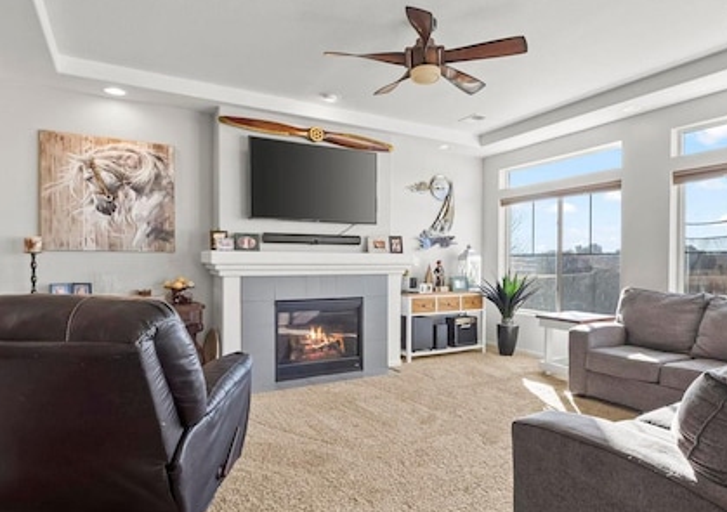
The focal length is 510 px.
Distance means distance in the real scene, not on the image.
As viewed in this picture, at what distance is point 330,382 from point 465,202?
299 centimetres

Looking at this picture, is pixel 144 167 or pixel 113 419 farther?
pixel 144 167

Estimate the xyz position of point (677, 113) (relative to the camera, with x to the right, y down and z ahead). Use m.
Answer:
(2.75, -1.23, 4.23)

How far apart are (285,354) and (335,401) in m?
0.93

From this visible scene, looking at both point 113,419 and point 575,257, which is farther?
point 575,257

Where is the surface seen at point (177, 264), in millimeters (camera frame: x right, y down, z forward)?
(-1645, 101, 4807)

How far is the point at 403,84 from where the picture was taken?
437 centimetres

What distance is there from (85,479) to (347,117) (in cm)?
412

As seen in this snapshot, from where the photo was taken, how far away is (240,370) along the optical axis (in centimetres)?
236

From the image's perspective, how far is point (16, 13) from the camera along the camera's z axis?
3.16 metres

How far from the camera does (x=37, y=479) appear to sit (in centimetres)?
178

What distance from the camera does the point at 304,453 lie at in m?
2.90

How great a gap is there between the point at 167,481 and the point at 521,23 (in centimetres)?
318

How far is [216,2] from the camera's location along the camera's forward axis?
323 centimetres

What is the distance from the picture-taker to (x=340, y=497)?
2.31 metres

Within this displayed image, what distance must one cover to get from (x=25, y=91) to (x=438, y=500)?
14.4 ft

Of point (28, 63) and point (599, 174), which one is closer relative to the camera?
point (28, 63)

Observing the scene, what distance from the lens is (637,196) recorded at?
4548 mm

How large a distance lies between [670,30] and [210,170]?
12.8 ft

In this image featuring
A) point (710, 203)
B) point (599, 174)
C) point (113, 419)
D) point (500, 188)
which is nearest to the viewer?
point (113, 419)

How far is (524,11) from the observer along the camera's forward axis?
3095 mm

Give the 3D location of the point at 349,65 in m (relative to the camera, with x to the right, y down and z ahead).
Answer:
(-0.08, -1.45, 4.06)

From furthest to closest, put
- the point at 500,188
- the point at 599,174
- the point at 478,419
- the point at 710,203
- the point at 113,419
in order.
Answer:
the point at 500,188 → the point at 599,174 → the point at 710,203 → the point at 478,419 → the point at 113,419
